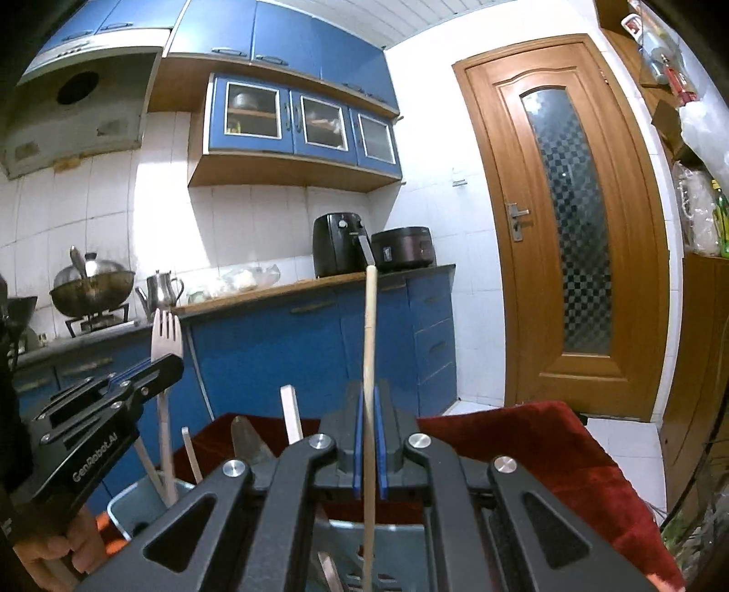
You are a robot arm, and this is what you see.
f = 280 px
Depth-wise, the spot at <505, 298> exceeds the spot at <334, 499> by 117 centimetres.
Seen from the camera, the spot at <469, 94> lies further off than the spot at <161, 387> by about 91 centimetres.
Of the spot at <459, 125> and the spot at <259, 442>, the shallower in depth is the spot at <259, 442>.
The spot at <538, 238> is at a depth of 106 centimetres.
